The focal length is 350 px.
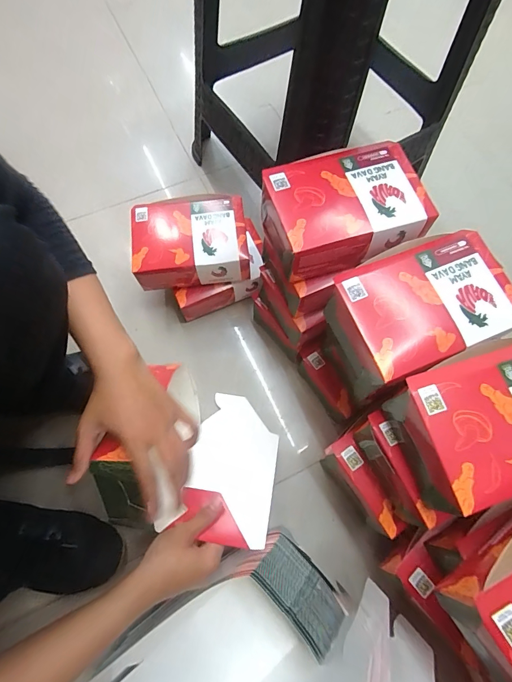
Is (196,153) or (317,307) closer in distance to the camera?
(317,307)

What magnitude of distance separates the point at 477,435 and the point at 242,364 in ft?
1.222

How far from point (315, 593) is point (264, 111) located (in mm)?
941

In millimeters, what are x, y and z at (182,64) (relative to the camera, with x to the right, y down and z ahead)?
(-212, -795, 1000)

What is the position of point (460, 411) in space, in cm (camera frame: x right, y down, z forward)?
(18.5, 6.3, 31.4)

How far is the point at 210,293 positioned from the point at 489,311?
0.383m

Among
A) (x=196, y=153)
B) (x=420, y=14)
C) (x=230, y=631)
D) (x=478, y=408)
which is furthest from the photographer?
(x=196, y=153)

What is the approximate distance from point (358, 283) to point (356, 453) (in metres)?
0.205

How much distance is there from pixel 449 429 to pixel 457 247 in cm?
19.4

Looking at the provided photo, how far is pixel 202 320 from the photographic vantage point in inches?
24.31

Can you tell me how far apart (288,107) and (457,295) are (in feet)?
1.034

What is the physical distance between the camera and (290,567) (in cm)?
43.0

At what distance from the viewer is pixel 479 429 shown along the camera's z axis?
1.019 feet

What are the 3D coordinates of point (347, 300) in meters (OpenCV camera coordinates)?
(0.092, -0.041, 0.352)

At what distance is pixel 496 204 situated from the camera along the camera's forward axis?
1.003m

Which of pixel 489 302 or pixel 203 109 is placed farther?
pixel 203 109

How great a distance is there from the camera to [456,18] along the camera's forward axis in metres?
0.519

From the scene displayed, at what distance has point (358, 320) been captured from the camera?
0.344 m

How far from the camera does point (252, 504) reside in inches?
17.64

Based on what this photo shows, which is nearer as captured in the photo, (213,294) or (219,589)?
(219,589)

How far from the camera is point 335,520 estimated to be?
1.724 ft

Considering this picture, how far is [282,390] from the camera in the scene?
595mm

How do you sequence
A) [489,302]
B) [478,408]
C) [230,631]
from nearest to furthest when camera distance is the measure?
[478,408]
[489,302]
[230,631]
